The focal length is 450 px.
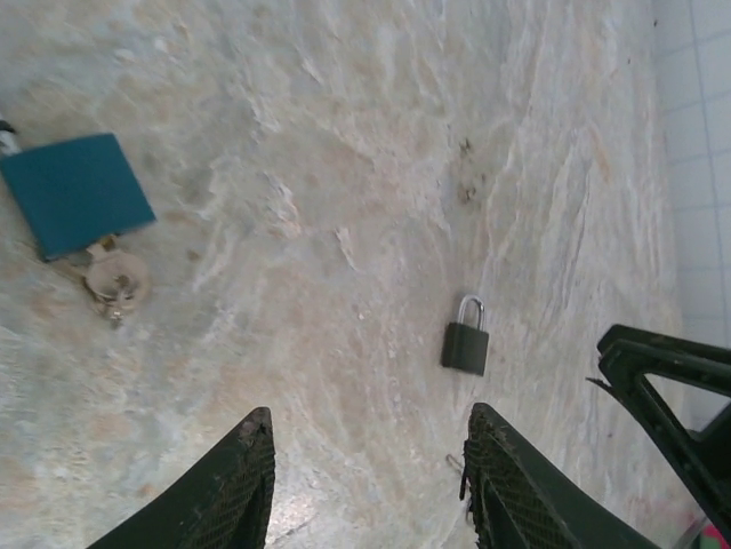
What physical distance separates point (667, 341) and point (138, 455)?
0.715ft

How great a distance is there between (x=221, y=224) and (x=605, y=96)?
424 millimetres

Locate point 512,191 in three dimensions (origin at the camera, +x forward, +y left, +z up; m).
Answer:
(0.333, -0.110, 0.063)

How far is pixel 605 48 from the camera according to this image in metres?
0.45

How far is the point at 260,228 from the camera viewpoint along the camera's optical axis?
20.8cm

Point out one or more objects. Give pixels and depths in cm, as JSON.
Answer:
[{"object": "padlock", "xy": [467, 339], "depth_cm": 27.6}]

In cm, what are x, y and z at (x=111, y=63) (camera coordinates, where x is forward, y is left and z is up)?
(17.4, 9.9, 8.3)

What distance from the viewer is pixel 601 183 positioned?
0.42m

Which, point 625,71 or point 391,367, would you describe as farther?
point 625,71

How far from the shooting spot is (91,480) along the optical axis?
0.16 m

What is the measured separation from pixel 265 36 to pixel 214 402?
0.566 ft

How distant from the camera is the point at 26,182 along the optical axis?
0.474 feet

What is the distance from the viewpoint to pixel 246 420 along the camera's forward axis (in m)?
0.09

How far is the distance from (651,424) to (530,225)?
197mm

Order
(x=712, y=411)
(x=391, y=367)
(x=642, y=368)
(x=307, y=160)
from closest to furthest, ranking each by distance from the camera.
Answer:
(x=642, y=368) → (x=307, y=160) → (x=391, y=367) → (x=712, y=411)

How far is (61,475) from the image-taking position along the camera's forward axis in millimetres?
155

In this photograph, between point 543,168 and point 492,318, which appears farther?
point 543,168

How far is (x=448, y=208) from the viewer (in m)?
0.29
